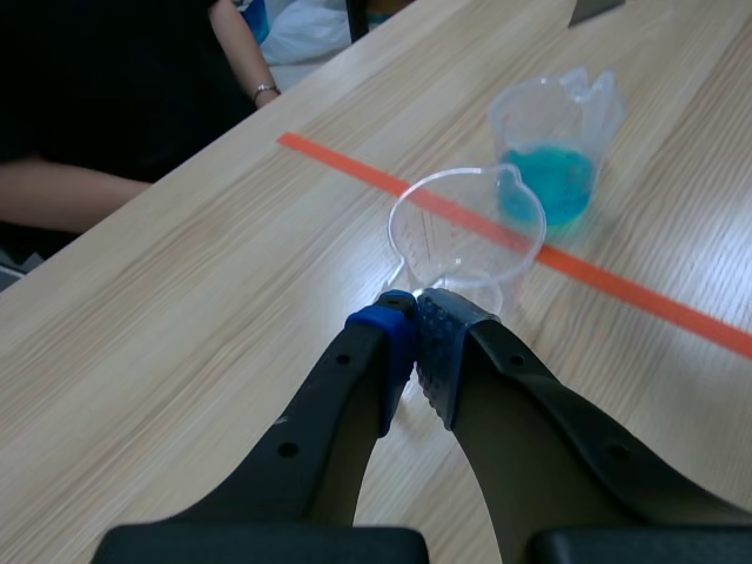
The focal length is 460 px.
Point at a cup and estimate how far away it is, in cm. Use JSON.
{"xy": [555, 126], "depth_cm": 38.2}
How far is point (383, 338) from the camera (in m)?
0.09
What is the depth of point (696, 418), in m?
0.28
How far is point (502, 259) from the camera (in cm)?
37.2
